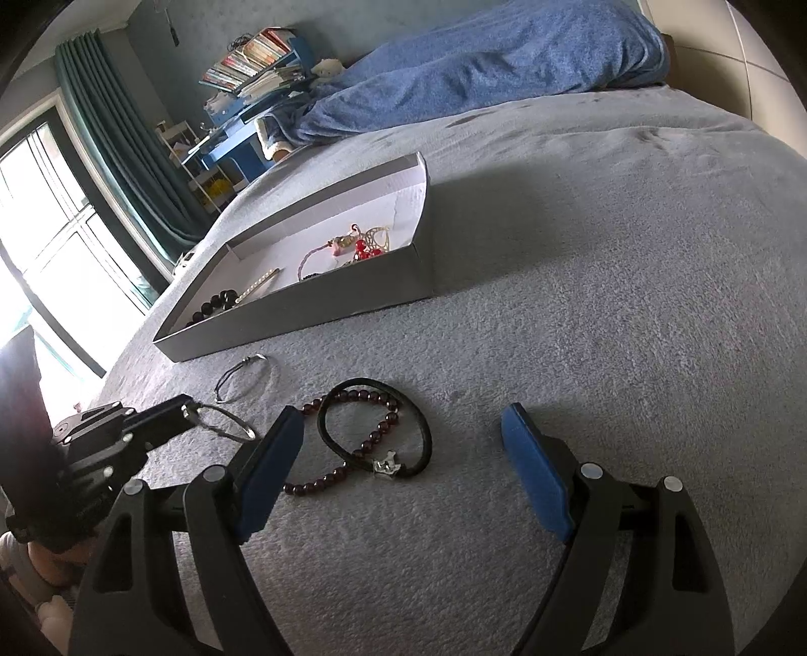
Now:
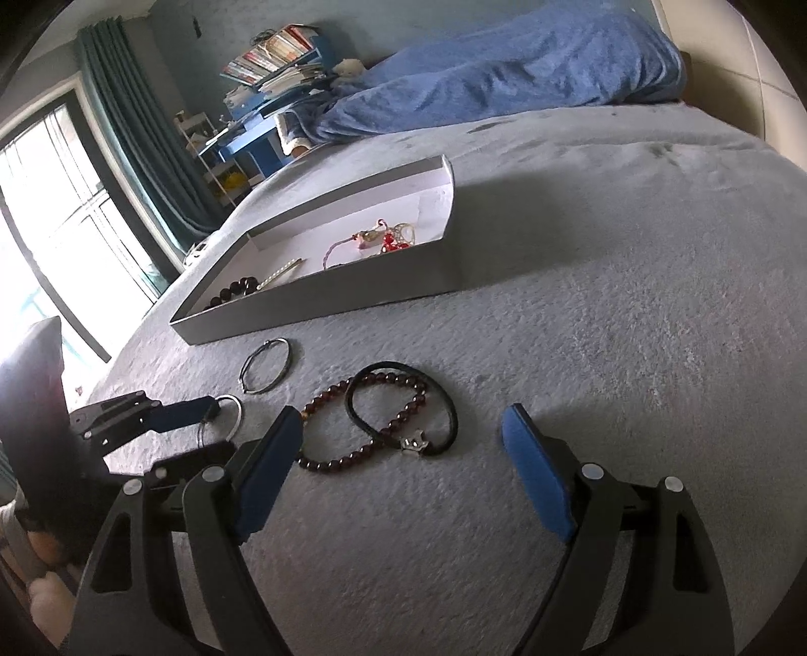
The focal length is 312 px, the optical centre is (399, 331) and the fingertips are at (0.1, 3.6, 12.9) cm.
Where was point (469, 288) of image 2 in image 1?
[444, 294]
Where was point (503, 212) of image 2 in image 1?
[481, 208]
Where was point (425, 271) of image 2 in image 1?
[399, 277]
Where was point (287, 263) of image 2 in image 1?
[265, 274]
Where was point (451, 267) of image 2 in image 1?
[424, 271]
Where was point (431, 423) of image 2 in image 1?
[403, 444]
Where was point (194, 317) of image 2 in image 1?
[176, 335]
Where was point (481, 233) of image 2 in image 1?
[459, 232]
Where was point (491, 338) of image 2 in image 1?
[466, 349]
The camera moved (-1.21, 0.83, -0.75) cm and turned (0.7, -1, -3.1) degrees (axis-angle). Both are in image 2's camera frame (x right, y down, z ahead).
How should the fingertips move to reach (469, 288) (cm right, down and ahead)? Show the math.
Same point in image 1: (444, 294)
Lens distortion: small
Without the rotation = (444, 294) rotated by (-0.7, 1, 3.1) degrees = (451, 300)
Disparity in x = 451 − 469 = -18 px
Pixels from centre = 451 − 399 = 52 px
Depth = (focal length × move right − pixels from centre × move ahead) ÷ disparity = (312 × (-1.21) − 52 × (-0.75)) ÷ (-18) = (-377.52 − (-39)) ÷ (-18) = -338.52 ÷ (-18) = 18.8 cm
Right of the camera = (x − centre x) × depth ÷ focal length = (469 − 399) × 18.8 ÷ 312 = 4.2 cm
Down from the camera = (y − centre y) × depth ÷ focal length = (288 − 331) × 18.8 ÷ 312 = -2.6 cm
Offset = (right, down, depth) − fingertips = (4.2, -2.6, 18.8) − (0.1, 3.6, 12.9) = (4.1, -6.2, 5.9) cm
Would closing now pinch that exact spot? no
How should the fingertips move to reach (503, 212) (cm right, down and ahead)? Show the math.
Same point in image 1: (481, 208)
Lens distortion: too large to triangulate
Depth ≈ 23.7 cm
Right of the camera ≈ 8.7 cm
Down from the camera ≈ -10.0 cm
Offset = (right, down, depth) − fingertips = (8.7, -10.0, 23.7) − (0.1, 3.6, 12.9) = (8.6, -13.6, 10.8) cm
Would closing now pinch that exact spot? no
